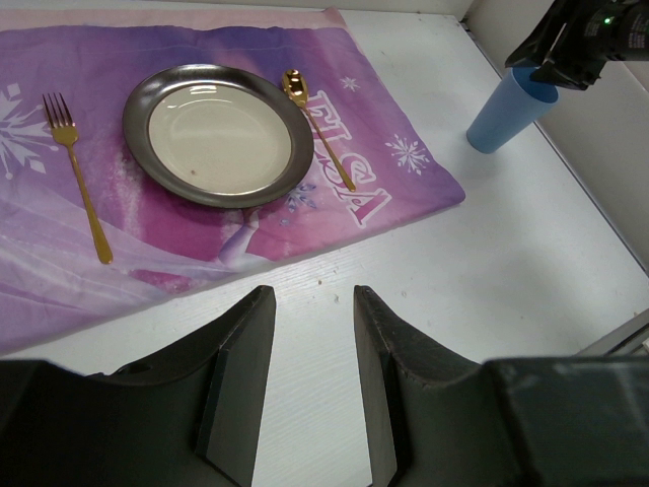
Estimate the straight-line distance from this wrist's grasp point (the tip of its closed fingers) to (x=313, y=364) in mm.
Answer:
284

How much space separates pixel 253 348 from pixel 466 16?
103.7 cm

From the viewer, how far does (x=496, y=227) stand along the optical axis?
598mm

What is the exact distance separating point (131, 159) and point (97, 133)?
50 mm

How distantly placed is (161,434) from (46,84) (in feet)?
1.766

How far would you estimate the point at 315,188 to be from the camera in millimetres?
509

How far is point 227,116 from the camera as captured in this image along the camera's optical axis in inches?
20.17

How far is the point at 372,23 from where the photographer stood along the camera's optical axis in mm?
742

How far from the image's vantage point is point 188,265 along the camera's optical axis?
401mm

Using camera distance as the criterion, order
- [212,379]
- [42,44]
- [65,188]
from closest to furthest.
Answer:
[212,379], [65,188], [42,44]

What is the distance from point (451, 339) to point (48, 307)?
0.424 meters

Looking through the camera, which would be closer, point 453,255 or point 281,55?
point 453,255

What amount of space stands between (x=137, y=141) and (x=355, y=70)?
381 mm

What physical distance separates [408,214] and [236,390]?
1.548 feet

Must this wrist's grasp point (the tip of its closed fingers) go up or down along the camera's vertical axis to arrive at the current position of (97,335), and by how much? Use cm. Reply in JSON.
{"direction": "down", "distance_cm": 6.2}

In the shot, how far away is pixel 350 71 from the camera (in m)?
0.648

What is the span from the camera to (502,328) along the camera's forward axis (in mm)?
515

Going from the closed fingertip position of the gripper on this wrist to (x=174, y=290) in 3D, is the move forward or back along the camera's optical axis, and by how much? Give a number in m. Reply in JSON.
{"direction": "forward", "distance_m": 0.239}

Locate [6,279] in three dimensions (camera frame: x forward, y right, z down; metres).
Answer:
(0.346, -0.283, 0.027)

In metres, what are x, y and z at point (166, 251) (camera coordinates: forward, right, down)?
(0.404, -0.164, 0.002)

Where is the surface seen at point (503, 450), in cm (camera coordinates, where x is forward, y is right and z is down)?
(3.3, 1.5, 1.7)

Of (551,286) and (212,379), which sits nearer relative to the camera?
(212,379)

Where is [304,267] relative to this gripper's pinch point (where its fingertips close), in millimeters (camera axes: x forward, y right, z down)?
(312, -20, 5)

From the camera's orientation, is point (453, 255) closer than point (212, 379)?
No

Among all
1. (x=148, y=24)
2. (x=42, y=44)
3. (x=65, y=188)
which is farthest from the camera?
(x=148, y=24)

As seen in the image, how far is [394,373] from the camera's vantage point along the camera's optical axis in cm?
7.1

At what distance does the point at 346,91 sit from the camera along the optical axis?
620 millimetres
